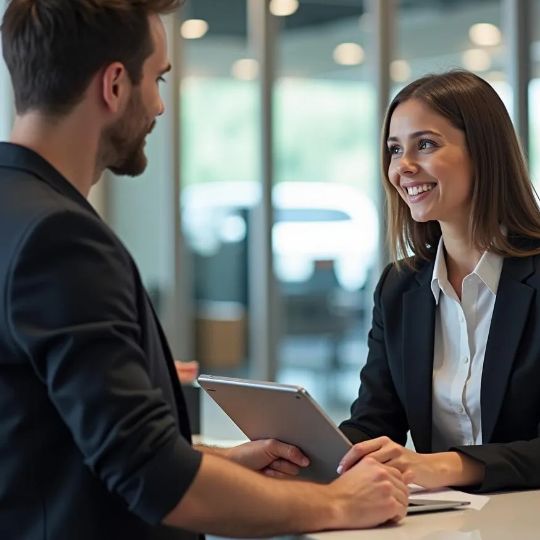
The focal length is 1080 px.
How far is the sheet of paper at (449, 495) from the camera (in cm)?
203.1
